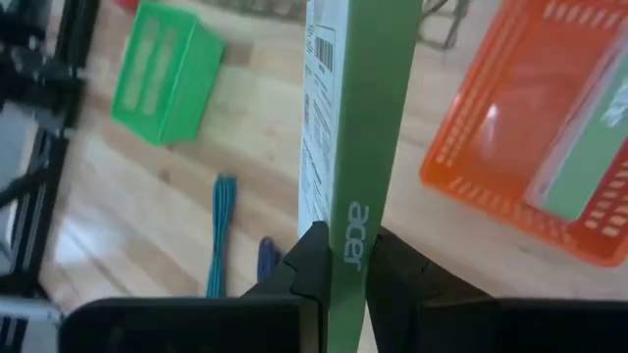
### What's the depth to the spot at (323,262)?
The camera is 7.4 cm from the spot at (323,262).

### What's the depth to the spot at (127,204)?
The camera is 48.1 cm from the spot at (127,204).

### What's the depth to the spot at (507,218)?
The camera is 19.7 cm from the spot at (507,218).

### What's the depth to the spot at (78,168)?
The camera is 55.6 cm from the spot at (78,168).

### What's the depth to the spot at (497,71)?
The camera is 23.4 cm from the spot at (497,71).

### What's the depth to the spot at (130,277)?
The camera is 47.2 cm from the spot at (130,277).

